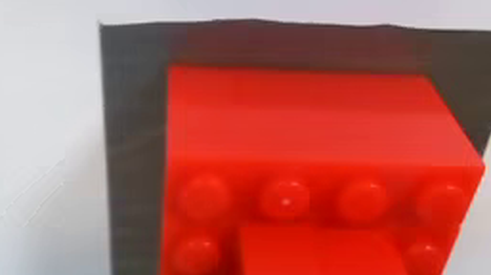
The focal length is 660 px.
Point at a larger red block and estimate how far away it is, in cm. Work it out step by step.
Position in the image: (321, 188)
Endpoints: (163, 228), (454, 242)
Apparent size = √((454 − 163)² + (242 − 228)²) = 291 px
Physical size ≈ 3.0 cm
Distance from the camera = focal length × physical size ÷ apparent size = 660 × 3.0 ÷ 291 = 6.8 cm
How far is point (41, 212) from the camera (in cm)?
8.9
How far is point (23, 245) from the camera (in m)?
0.092
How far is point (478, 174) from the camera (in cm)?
6.6
